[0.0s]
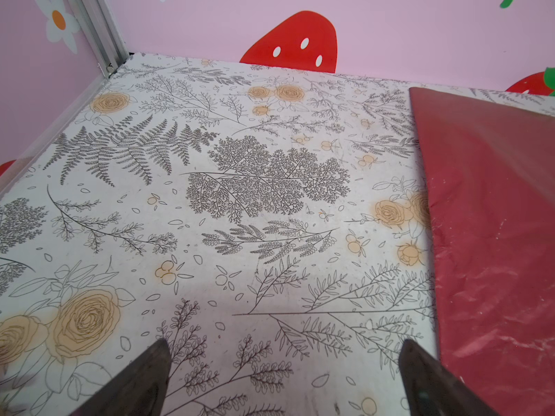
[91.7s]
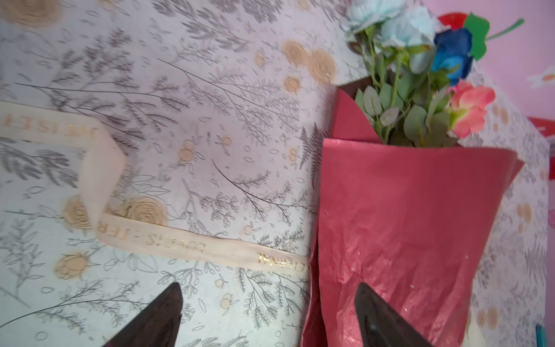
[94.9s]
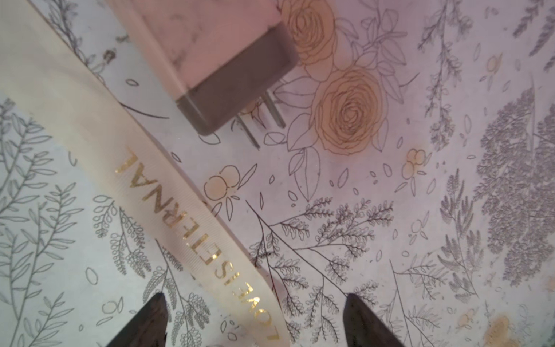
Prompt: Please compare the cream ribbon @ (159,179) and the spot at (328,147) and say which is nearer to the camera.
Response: the cream ribbon @ (159,179)

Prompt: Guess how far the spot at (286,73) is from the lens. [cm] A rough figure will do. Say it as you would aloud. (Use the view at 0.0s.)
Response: thirty-five centimetres

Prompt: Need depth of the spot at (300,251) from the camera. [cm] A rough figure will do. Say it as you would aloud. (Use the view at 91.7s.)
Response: twenty-three centimetres

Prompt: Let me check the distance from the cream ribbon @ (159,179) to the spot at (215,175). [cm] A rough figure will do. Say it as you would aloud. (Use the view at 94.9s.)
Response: two centimetres

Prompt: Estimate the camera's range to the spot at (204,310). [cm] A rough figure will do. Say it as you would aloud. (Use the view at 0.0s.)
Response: sixteen centimetres

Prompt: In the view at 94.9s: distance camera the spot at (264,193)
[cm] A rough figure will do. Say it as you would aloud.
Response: twelve centimetres

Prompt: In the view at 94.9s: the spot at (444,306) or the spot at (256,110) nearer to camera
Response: the spot at (256,110)

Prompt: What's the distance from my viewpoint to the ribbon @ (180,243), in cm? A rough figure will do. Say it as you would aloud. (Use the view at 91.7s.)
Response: eighteen centimetres

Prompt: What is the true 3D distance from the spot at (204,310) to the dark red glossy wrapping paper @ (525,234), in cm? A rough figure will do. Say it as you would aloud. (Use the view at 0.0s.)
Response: twenty-seven centimetres

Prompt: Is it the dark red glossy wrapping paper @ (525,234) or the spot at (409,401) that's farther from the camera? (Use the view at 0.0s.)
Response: the dark red glossy wrapping paper @ (525,234)

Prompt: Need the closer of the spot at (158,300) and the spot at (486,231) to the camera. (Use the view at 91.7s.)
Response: the spot at (158,300)

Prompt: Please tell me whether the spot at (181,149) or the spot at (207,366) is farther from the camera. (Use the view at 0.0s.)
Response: the spot at (181,149)

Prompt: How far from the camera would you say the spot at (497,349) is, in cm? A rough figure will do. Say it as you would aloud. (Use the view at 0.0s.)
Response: fourteen centimetres

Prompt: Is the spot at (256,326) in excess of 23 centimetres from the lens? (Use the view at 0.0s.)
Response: no

